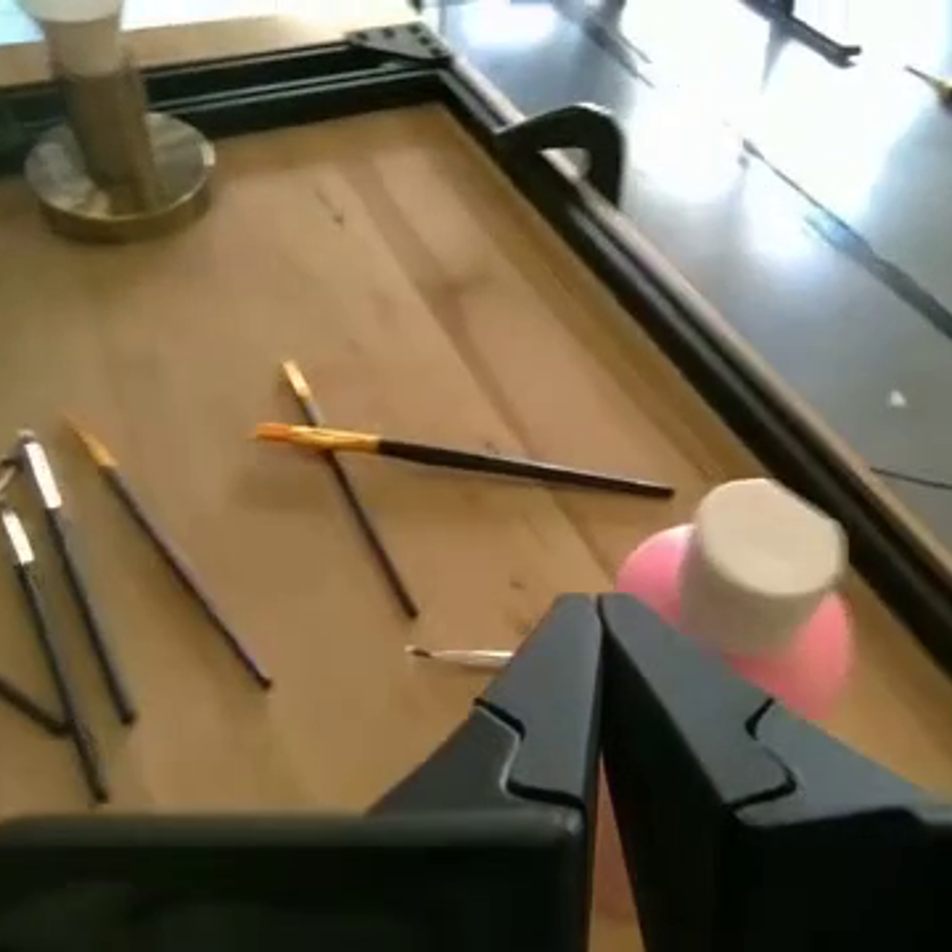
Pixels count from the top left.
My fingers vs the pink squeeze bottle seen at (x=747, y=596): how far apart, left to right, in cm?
right: 2.7 cm
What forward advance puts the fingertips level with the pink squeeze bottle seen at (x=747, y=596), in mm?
35 mm
